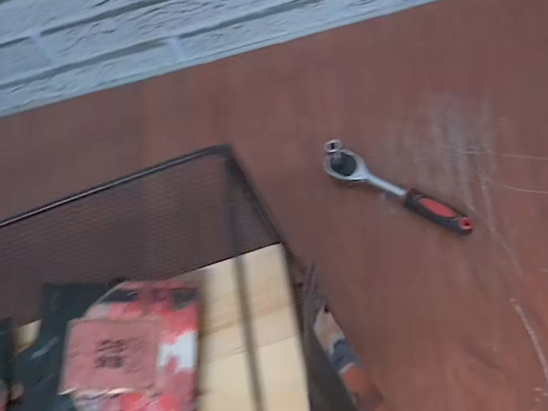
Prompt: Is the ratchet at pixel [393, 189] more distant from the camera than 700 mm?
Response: no

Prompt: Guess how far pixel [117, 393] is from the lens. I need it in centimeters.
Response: 28.4 cm.

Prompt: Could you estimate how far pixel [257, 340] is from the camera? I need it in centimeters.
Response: 28.9 cm.

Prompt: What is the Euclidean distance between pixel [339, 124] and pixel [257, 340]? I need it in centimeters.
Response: Approximately 30.4 cm.

